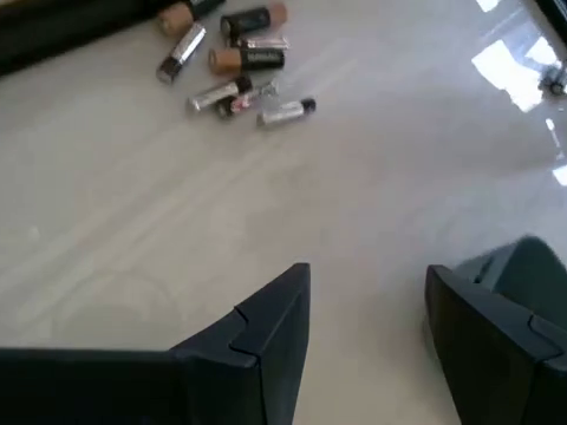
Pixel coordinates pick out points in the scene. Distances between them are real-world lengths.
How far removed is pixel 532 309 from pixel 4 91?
14.34 inches

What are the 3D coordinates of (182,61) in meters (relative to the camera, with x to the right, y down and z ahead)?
(-0.058, -0.088, 0.230)

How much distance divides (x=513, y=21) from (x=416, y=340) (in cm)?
40.0

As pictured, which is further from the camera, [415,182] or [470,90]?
[470,90]

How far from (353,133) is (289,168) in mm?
64

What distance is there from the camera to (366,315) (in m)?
0.242

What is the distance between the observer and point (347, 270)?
9.67 inches

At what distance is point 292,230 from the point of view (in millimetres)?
237

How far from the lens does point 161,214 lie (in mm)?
209

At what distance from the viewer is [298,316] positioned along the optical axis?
8.7 centimetres

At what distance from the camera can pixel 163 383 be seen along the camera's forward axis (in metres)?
0.037

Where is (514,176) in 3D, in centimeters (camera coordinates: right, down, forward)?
(22.3, -3.5, 34.8)

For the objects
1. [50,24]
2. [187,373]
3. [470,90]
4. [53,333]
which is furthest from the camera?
[470,90]

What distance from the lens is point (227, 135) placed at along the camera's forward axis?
0.237 metres

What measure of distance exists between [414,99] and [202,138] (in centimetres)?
18.8

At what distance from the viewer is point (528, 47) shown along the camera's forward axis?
42.3cm

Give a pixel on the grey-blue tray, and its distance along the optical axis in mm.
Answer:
(539,294), 269 mm

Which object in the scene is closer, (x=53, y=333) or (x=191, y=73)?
(x=53, y=333)
